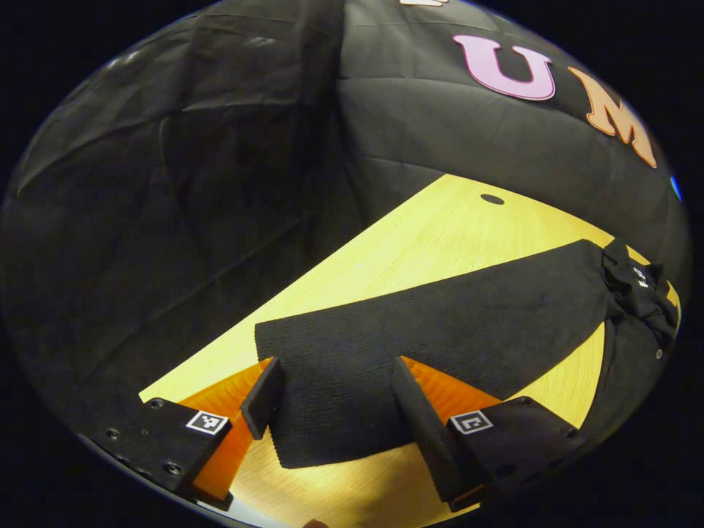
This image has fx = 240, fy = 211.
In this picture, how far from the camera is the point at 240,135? ~0.357 meters
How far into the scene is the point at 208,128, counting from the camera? ~0.287 meters
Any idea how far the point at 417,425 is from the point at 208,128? ~0.500 meters
